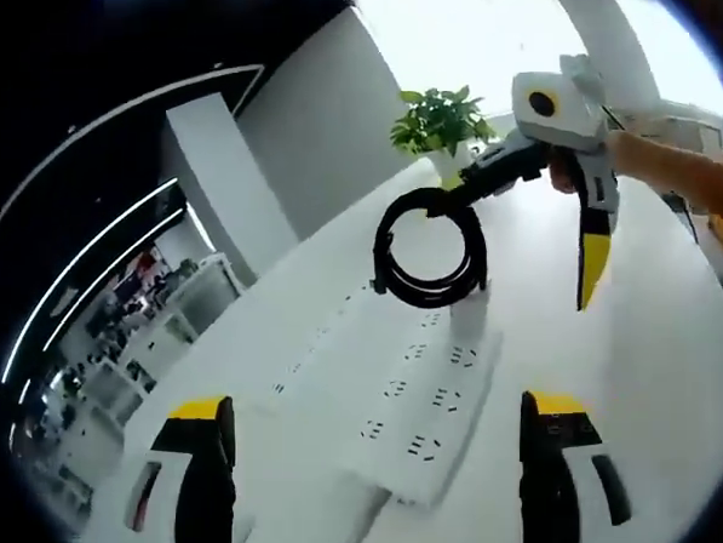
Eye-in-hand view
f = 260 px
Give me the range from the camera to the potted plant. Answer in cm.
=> Somewhere near 69.2 centimetres.
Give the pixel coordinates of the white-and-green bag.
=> I can't tell, because I don't see any white-and-green bag.
